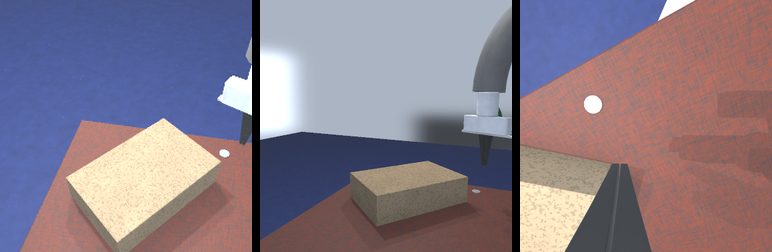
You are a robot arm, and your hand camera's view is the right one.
The side offset from the fingertips to the box works out to 9.3 cm to the left.
Relative to where the gripper currently aims, the coin lies 3.8 cm to the left and 3.8 cm up.
The box lies at roughly 13.6 cm from the camera.
The approach depth from the fingertips to the coin is about 9.1 cm.
